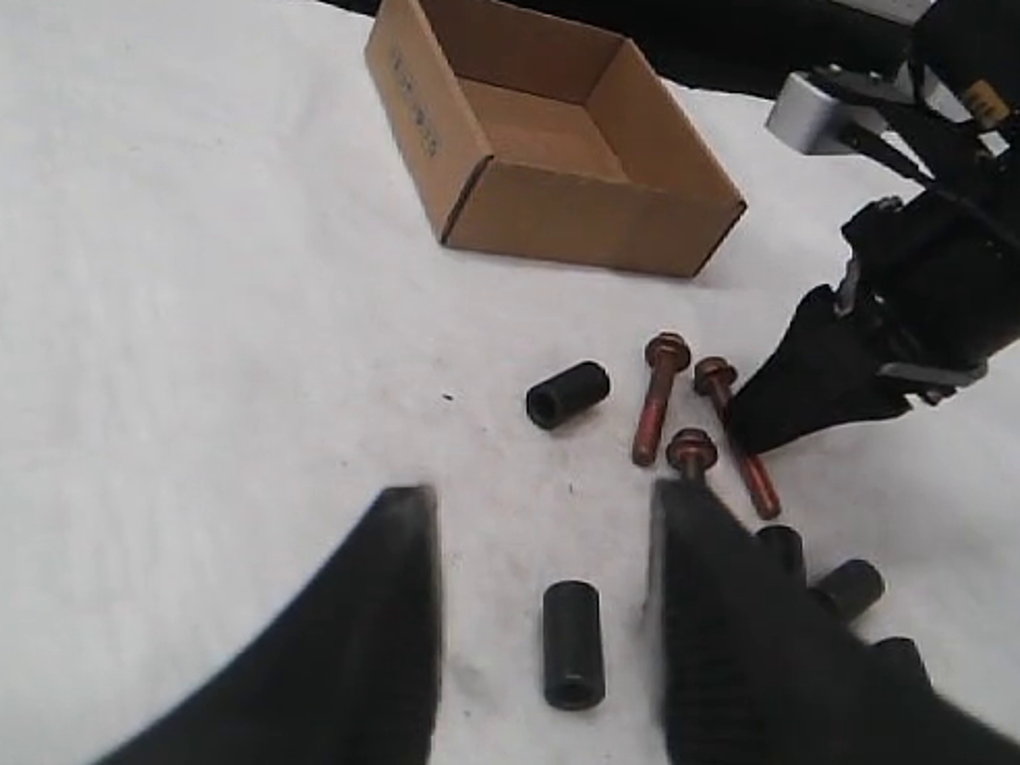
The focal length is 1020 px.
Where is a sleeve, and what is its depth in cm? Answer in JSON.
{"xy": [573, 643], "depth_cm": 30.2}
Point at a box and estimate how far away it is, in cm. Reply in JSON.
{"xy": [575, 220], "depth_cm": 45.3}
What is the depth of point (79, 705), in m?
0.241
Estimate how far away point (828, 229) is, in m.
0.644
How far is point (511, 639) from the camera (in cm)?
31.0
